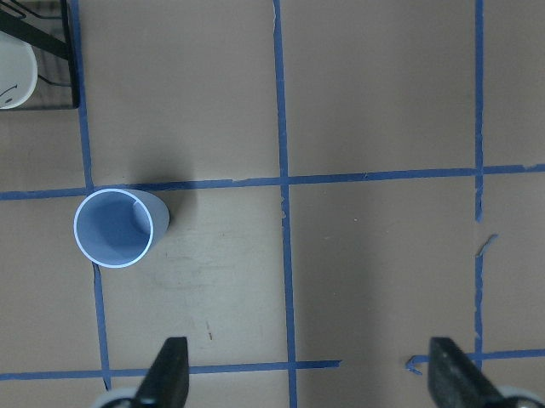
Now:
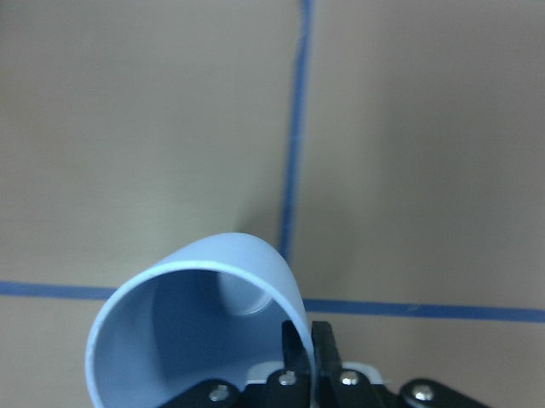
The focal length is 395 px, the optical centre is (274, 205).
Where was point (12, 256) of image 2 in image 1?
[129, 165]
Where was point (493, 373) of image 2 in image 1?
[429, 209]
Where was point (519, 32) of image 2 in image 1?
out of view
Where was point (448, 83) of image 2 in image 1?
[387, 28]
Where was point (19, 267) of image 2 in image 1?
[134, 172]
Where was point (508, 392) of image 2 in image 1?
[440, 219]
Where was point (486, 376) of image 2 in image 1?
[425, 211]
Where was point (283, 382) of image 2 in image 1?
on the gripper
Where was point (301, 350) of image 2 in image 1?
on the gripper
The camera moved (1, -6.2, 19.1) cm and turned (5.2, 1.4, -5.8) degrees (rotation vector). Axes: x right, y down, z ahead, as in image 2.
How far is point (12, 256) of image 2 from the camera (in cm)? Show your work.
Match in image 1: (129, 165)
Lens distortion: small
With the camera's turn undone = (129, 165) rotated by (-5.2, -1.4, 5.8) degrees = (122, 186)
Parallax in x = 122 - 12 = 110 px
Pixels from centre = 122 - 274 = -152 px
Depth = (focal length * move right - pixels from centre * move ahead) / parallax = (395 * 1 - (-152) * 19.1) / 110 = (395 - (-2903.2)) / 110 = 3298.2 / 110 = 30.0 cm
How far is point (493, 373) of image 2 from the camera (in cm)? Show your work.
Match in image 1: (429, 209)
Lens distortion: small
With the camera's turn undone = (429, 209) rotated by (-5.2, -1.4, 5.8) degrees = (416, 260)
Parallax in y = 260 - 373 = -113 px
Pixels from centre = 260 - 205 = 55 px
Depth = (focal length * move down - pixels from centre * move ahead) / parallax = (395 * (-6.2) - 55 * 19.1) / (-113) = (-2449 - 1050.5) / (-113) = -3499.5 / (-113) = 31.0 cm
